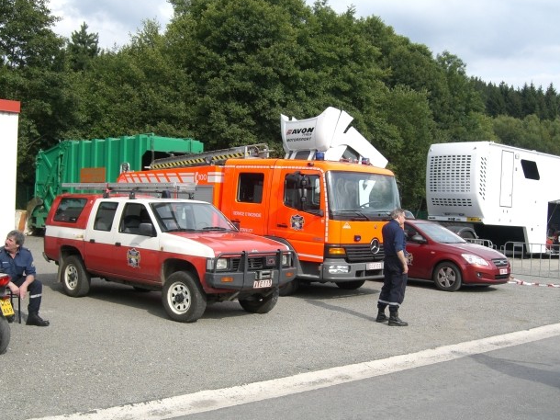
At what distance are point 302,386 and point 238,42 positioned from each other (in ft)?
69.9

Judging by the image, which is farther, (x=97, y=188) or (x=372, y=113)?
(x=372, y=113)

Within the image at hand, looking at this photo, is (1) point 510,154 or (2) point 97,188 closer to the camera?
(2) point 97,188

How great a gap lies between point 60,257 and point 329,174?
5.30 metres

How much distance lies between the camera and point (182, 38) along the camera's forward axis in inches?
1260

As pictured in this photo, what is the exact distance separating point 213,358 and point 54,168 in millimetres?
17163

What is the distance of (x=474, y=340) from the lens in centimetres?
930

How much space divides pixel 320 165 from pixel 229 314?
3.42m

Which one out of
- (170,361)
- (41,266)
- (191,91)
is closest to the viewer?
(170,361)

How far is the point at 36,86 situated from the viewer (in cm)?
2408

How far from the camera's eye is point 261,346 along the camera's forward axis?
831cm

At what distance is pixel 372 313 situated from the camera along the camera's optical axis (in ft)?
36.3

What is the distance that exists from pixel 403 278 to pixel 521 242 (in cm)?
1531

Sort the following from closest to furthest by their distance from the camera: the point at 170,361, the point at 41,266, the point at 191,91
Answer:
the point at 170,361
the point at 41,266
the point at 191,91

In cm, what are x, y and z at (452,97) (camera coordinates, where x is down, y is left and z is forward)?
(-938, -1442, 5299)

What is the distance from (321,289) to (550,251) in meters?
9.34

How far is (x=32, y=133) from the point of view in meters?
24.5

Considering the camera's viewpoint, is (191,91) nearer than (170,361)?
No

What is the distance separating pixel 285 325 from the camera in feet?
31.8

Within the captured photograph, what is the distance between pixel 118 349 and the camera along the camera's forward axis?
25.4 feet

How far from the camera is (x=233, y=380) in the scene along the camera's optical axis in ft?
22.1

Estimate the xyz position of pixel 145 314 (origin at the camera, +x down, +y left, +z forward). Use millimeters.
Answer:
(1687, 2167, 10166)

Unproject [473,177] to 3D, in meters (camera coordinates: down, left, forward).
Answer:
(-1.10, -6.63, 21.70)
